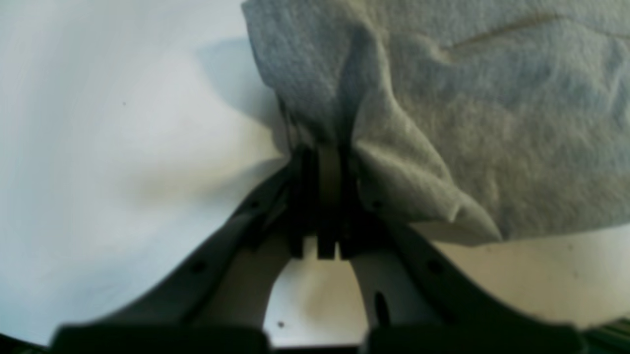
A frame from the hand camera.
Judging from the image, how far is the T-shirt at (x=468, y=123) from the surface at (x=322, y=326)? Use centimetres. Answer in JSON.
Answer:
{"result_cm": 11.9}
From the camera, how far is the surface at (x=138, y=205)? Use centimetres. Answer in JSON.
Answer:
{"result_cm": 11.7}
Need depth of the T-shirt at (x=468, y=123) from the camera. Use centimetres. Answer in JSON.
Answer:
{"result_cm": 12.3}
what depth is the surface at (x=47, y=30) at
Use centimetres. Answer in JSON.
Answer:
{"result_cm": 10.7}
What distance separates the surface at (x=301, y=87) from the camera? Use centimetres. Answer in JSON.
Answer:
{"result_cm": 11.0}
Estimate how far from the lens the surface at (x=501, y=183) is. Use centimetres. Answer in JSON.
Answer:
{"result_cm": 12.5}
I need to know: is the surface at (x=304, y=130) over 8.8 centimeters from the camera? Answer in JSON.
Answer:
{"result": true}
Would you say the surface at (x=112, y=238) lies more than 20 centimeters from where the camera is? Answer in JSON.
Answer:
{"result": false}
